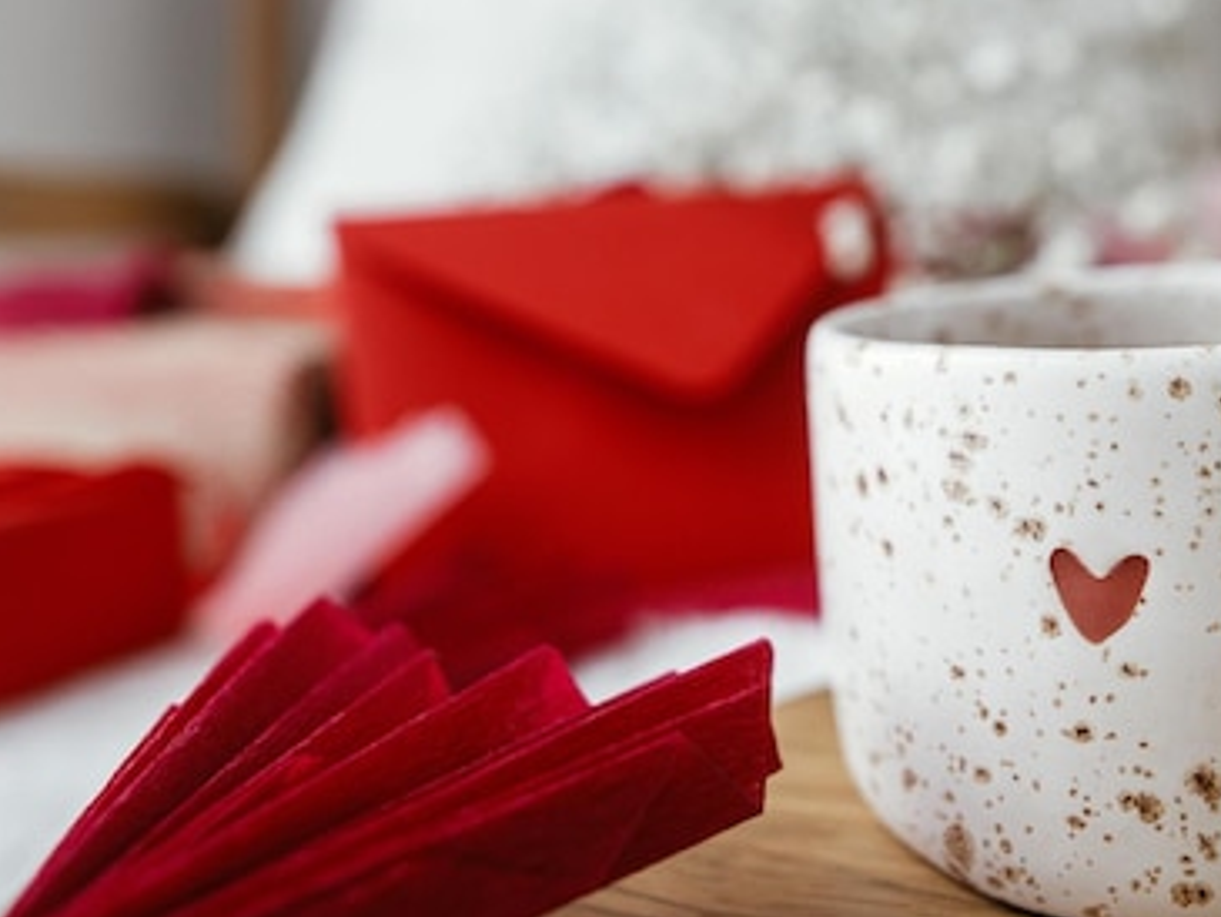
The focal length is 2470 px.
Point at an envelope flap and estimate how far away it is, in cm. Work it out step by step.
Pixel: (640, 276)
Edge pixels: (346, 269), (874, 276)
Span in the image = √((874 − 346)² + (276 − 269)²) = 528 px
Actual span ≈ 17.0 cm
Distance = focal length × actual span / span in the image = 2470 × 17.0 / 528 = 79.5 cm
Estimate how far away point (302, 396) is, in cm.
90.2
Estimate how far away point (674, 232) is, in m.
0.80
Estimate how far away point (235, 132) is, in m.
1.40
